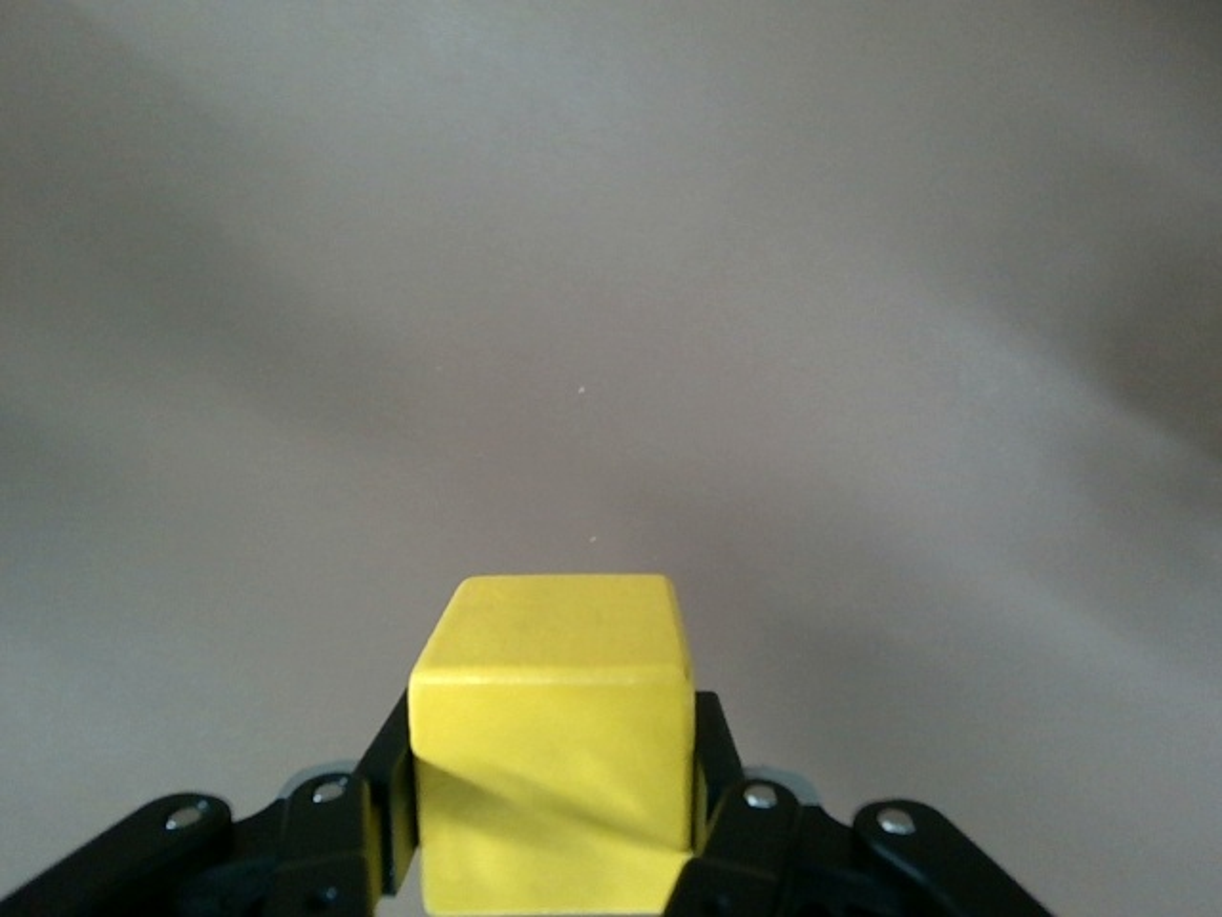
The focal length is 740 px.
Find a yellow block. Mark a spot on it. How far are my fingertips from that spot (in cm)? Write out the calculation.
Where the fingertips would meet: pixel (567, 730), depth ~ 16.4 cm
Yellow block: pixel (548, 688), depth ~ 12.5 cm
Forward = object depth - fingertip depth = 12.5 - 16.4 = -3.9 cm
Right of the fingertips ~ -0.1 cm
Down from the fingertips ~ -2.1 cm
Straight-line distance = sqrt(forward**2 + right**2 + down**2) = sqrt((-3.9)**2 + (-0.1)**2 + (-2.1)**2) = 4.4 cm
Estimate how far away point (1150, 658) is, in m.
0.414
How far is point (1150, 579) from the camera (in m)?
0.403
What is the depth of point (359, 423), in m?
0.414
